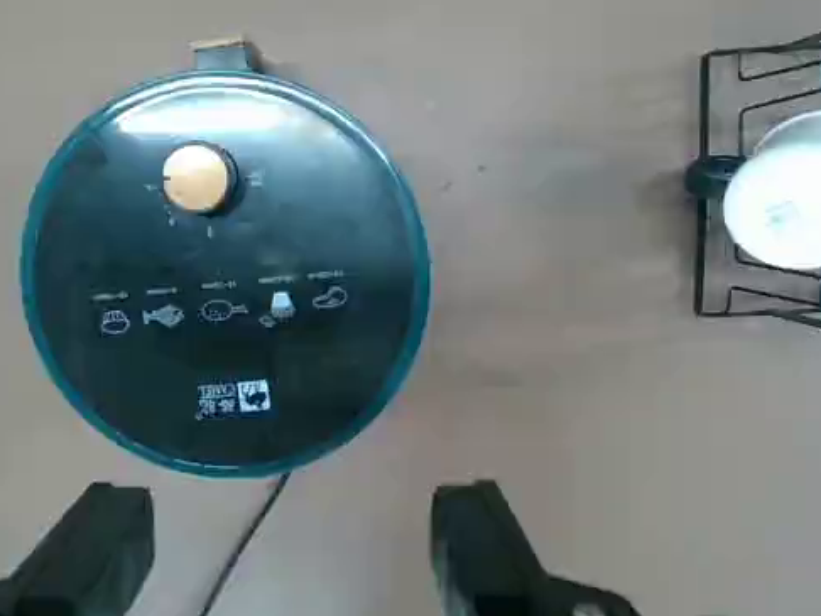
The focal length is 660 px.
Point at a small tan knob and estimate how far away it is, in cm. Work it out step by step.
Position in the image: (200, 174)
Edge pixels: (164, 178), (233, 178)
Size in the image = 233 - 164 = 69 px
Physical size ≈ 3.2 cm
Depth = focal length × physical size / size in the image = 660 × 3.2 / 69 = 30.6 cm
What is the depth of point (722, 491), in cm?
61.1
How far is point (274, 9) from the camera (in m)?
0.558
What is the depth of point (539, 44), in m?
0.555
